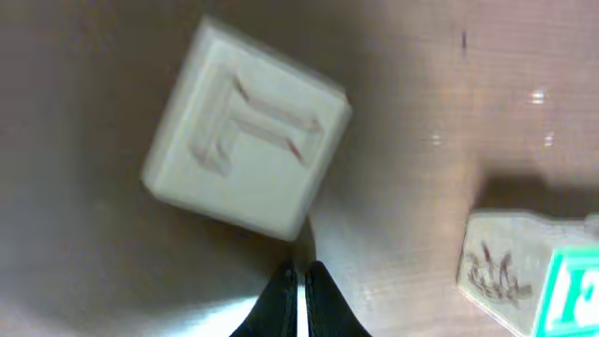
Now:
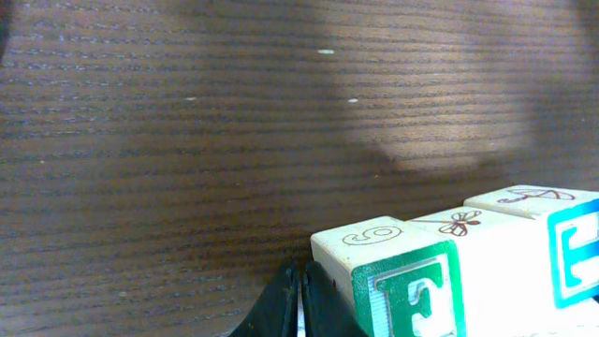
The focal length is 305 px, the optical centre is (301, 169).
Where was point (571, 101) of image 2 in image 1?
out of view
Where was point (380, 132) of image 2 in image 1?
[559, 164]
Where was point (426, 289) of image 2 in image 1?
out of view
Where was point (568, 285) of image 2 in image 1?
out of view
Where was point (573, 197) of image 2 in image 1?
out of view
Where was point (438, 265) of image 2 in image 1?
out of view
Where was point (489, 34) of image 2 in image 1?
out of view
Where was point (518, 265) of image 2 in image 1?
out of view
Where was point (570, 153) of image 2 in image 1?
out of view
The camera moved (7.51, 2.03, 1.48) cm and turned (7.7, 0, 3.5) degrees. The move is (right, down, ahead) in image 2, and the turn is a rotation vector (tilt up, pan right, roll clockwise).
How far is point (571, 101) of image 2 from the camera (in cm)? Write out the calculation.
In image 1: out of view, so can't triangulate
Estimated depth ≈ 12.6 cm
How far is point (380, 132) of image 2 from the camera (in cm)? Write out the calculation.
In image 1: (559, 164)
Lens distortion: small
Corrected for the turn = (559, 164) rotated by (-7.7, 0, -3.5) degrees = (560, 189)
Shift in x = 560 - 380 = 180 px
Pixels from centre = 560 - 301 = 259 px
Depth = (focal length × move right - pixels from centre × move ahead) / shift = (305 × 7.51 - 259 × 1.48) / 180 = (2290.55 - 383.32) / 180 = 1907.23 / 180 = 10.6 cm
